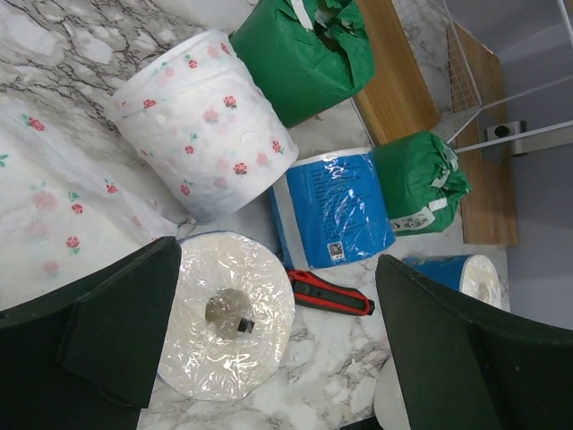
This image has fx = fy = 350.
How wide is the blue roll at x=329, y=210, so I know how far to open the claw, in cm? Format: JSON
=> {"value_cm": 10.4}
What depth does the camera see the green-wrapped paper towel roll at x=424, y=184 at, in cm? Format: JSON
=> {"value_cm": 35.7}
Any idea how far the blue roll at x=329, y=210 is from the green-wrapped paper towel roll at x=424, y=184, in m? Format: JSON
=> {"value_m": 0.117}
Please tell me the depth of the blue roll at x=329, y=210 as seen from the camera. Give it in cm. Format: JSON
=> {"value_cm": 31.0}
